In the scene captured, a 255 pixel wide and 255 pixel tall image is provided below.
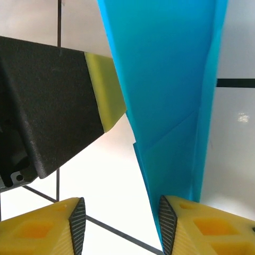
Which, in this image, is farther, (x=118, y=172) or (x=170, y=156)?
(x=118, y=172)

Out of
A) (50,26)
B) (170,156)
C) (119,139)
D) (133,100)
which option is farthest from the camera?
(50,26)

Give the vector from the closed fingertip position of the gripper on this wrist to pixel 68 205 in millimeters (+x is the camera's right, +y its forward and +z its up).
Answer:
(-20, -14, 5)

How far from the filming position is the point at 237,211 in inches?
3.98

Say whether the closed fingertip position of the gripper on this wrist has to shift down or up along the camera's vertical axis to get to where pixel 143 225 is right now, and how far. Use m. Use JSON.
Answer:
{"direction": "down", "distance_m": 0.025}

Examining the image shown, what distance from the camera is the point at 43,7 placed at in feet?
0.526

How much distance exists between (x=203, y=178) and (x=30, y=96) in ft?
0.294

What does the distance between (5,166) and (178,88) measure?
8.2 cm

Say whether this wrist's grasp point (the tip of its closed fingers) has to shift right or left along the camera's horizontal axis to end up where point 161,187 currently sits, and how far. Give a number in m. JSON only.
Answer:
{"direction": "right", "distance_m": 0.017}

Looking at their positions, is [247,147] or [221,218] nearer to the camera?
[221,218]

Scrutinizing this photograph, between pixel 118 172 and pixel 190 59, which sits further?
pixel 118 172

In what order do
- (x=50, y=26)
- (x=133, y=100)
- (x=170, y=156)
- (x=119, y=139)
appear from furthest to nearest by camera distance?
(x=50, y=26)
(x=119, y=139)
(x=170, y=156)
(x=133, y=100)

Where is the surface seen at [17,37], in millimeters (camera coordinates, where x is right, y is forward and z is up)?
(-98, 182, 80)

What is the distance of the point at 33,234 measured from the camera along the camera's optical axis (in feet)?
0.226

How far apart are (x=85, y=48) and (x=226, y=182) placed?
0.385 ft

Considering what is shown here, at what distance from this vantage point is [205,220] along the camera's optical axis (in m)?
0.071

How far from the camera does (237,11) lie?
94 mm

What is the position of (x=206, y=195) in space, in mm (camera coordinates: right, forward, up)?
(40, 108, -35)

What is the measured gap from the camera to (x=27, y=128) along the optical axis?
0.265 feet

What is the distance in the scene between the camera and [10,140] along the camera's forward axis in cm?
8.9

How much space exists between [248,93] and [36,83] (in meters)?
0.089

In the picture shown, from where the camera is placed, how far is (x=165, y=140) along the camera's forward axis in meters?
0.083

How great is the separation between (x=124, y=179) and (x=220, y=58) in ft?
0.283

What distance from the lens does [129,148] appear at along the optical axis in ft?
0.428

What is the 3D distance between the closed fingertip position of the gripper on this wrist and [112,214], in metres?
0.056

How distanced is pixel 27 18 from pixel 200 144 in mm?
170

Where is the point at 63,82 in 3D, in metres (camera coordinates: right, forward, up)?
(-0.025, 0.082, 0.018)
